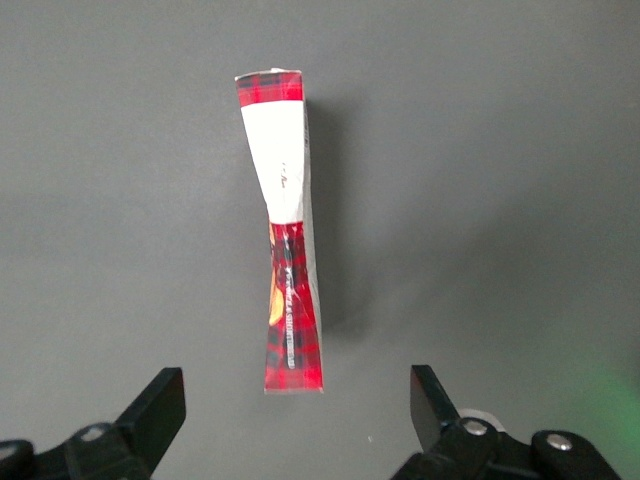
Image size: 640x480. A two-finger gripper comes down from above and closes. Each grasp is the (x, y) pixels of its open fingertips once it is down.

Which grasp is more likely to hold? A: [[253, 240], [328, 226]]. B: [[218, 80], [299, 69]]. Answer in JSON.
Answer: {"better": "A", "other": "off_balance"}

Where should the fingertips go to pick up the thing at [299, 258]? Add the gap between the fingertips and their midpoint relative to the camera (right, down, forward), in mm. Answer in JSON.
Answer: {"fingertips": [[258, 239], [323, 235]], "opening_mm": 45, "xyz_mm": [-22, -5, 268]}

